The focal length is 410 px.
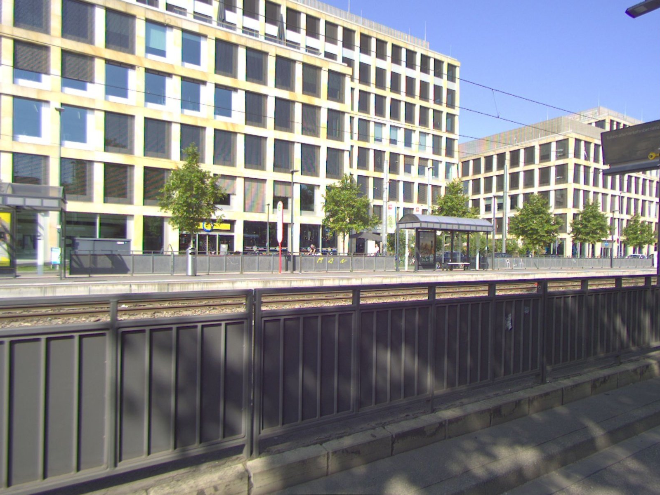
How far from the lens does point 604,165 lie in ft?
25.2

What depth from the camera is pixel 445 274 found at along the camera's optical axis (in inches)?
712

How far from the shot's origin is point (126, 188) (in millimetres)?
31817

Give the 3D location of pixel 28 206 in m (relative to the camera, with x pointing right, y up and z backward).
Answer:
(-10.23, 1.35, -13.94)

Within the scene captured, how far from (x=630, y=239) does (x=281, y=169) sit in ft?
175

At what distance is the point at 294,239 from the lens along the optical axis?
3883 centimetres

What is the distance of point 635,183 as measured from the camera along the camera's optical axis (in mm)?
73034

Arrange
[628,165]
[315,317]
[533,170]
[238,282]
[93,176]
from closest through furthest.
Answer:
[315,317], [628,165], [238,282], [93,176], [533,170]

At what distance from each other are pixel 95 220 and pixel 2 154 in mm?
6769

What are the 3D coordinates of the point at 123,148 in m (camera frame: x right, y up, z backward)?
(-15.93, 7.32, -31.72)

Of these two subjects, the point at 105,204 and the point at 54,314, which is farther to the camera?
the point at 105,204

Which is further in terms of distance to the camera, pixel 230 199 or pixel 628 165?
pixel 230 199

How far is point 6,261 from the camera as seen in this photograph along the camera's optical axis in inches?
536

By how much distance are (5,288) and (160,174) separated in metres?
24.4

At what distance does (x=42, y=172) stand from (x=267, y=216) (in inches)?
667

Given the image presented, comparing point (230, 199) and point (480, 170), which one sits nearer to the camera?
point (230, 199)

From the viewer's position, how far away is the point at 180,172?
26.8 m

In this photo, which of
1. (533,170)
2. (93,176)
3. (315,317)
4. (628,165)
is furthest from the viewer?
(533,170)

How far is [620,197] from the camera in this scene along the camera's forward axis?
7036 cm

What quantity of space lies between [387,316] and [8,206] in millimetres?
13805

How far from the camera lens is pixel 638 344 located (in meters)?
4.85

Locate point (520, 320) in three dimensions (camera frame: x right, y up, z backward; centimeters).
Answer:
(176, -65, -371)

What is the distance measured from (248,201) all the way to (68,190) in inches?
535
